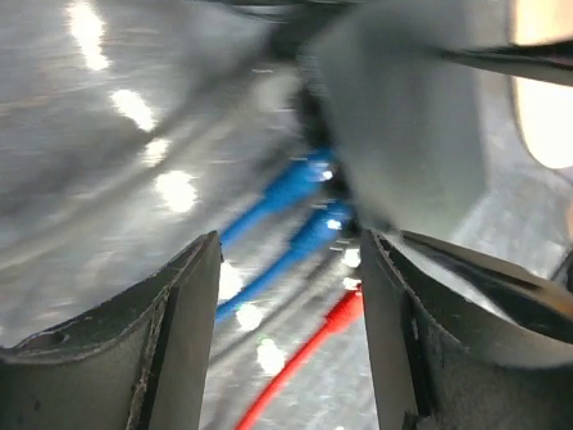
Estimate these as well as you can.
The distance from the camera to the switch at (415, 127) is 0.23 m.
Given the surface at (546, 212) and the surface at (8, 193), the farther one from the lens is the surface at (546, 212).
The range from the camera to the surface at (101, 185) is 0.17 m.
